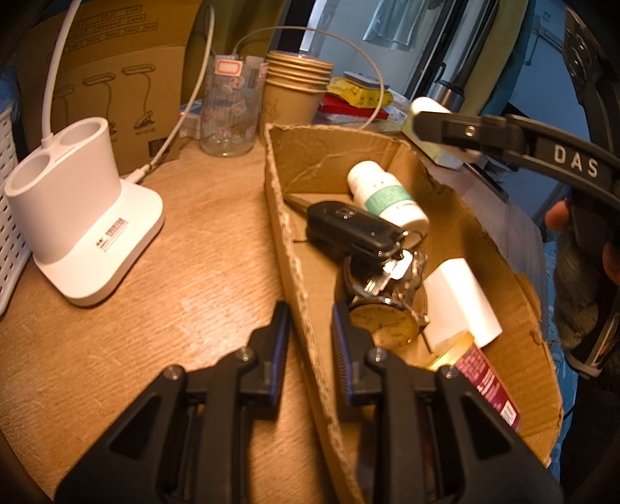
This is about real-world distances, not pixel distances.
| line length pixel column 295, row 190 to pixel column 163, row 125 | 5.6 in |
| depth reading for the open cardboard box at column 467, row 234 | 5.4 in |
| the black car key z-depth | 5.4 in |
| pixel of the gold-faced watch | column 384, row 325 |
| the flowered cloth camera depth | Can't see any flowered cloth |
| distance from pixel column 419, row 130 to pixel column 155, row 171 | 8.8 in |
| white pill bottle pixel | column 387, row 194 |
